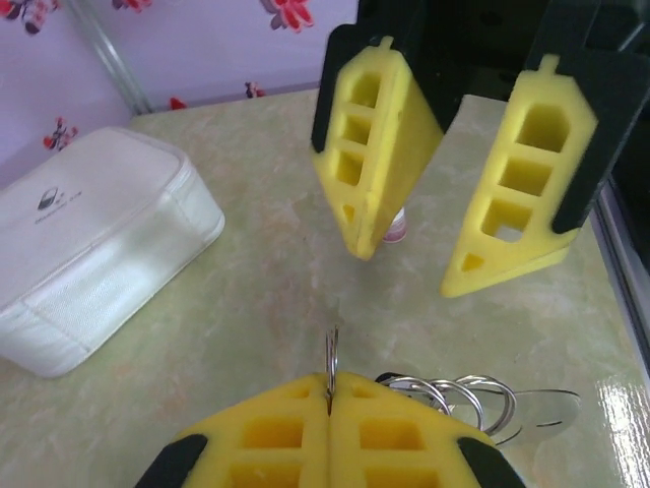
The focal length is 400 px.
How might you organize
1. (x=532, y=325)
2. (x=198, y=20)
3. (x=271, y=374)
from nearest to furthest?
(x=532, y=325)
(x=271, y=374)
(x=198, y=20)

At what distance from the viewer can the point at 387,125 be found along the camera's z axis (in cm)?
11.8

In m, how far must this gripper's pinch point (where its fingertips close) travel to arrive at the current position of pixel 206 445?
0.039

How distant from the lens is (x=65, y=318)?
358mm

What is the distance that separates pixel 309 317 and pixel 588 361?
0.215 m

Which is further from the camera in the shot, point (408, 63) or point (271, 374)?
point (271, 374)

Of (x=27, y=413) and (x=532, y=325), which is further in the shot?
(x=27, y=413)

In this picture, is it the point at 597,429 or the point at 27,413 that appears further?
the point at 27,413

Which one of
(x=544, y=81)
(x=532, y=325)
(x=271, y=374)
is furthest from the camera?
(x=271, y=374)

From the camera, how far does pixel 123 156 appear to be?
18.00 inches

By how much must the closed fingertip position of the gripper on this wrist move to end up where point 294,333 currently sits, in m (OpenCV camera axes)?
(-0.028, 0.050, 0.256)

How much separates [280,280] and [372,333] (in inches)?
4.43

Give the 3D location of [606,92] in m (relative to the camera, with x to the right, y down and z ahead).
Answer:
(0.060, -0.032, 0.084)

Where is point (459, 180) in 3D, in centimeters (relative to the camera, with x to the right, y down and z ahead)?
(14.5, -6.8, 43.0)

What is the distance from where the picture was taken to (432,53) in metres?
0.125

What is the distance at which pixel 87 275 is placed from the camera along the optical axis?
359 millimetres

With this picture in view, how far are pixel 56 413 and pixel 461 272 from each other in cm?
40.0

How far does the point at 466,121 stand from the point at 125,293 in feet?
1.440

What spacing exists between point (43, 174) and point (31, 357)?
22.8 cm

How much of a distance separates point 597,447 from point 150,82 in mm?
856

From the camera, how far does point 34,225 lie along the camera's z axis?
0.396 metres

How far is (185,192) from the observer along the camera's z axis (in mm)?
410

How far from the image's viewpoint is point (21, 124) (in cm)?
59.5

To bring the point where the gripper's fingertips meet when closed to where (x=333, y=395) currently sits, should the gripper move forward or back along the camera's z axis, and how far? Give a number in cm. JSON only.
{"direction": "back", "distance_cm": 1.7}

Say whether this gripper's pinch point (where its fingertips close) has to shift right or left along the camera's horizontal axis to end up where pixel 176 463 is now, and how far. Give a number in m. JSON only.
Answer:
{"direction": "left", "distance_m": 0.023}

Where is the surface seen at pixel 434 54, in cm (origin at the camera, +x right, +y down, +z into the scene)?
(3.5, -6.1, 12.7)

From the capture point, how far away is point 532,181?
10.0 cm
